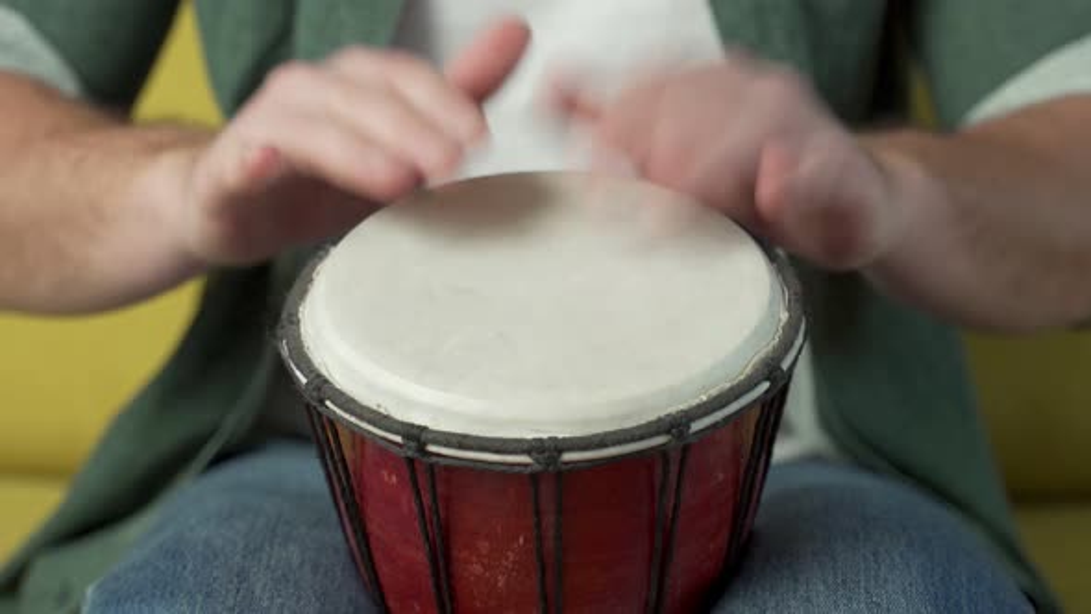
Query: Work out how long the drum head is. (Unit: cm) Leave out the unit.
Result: 21.0
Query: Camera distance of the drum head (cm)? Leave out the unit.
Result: 80.0
